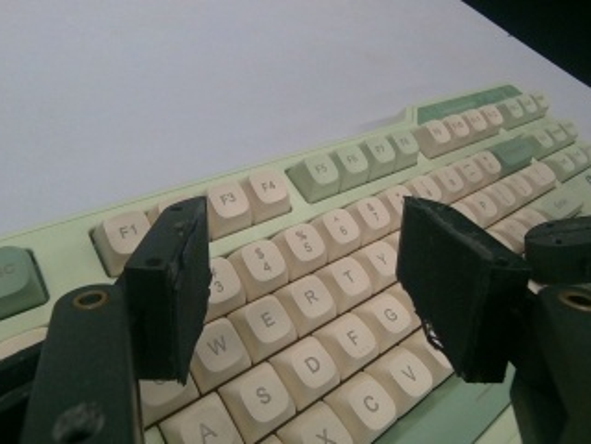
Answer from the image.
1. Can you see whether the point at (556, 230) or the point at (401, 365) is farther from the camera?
The point at (556, 230).
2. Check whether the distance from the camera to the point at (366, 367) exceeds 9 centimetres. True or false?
True.
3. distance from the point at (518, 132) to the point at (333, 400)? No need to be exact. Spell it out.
Twenty-two centimetres.
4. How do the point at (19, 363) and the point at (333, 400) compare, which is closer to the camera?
The point at (19, 363).
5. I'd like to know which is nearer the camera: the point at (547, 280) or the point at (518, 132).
The point at (547, 280).
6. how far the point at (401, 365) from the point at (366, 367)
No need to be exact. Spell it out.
One centimetre.
